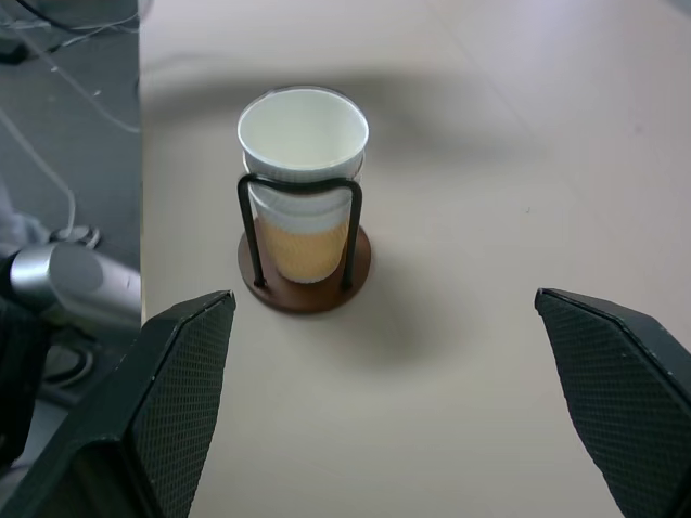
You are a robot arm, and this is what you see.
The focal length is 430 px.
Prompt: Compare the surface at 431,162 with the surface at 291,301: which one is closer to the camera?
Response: The surface at 291,301

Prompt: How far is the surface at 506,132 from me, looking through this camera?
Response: 44.8 cm

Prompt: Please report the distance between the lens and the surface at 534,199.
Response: 39.6 cm

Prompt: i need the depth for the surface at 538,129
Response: 45.7 cm

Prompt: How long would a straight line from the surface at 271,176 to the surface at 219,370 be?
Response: 14.8 cm

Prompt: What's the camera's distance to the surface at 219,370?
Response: 9.1 cm

